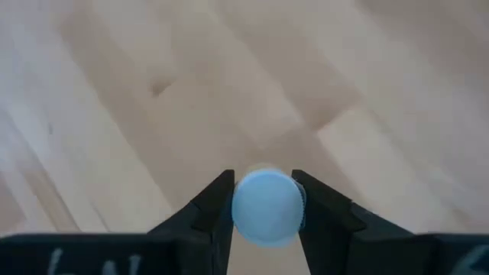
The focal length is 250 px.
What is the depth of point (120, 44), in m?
0.242
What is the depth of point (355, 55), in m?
0.202
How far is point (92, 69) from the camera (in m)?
0.247
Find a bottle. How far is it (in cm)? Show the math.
Pixel: (266, 208)
Endpoints: (265, 247), (271, 167)
Size in the image = √((271 − 265)² + (247 − 167)²) = 80 px
Actual size ≈ 2.9 cm
Distance from the camera = focal length × actual size ÷ size in the image = 250 × 2.9 ÷ 80 = 9.1 cm
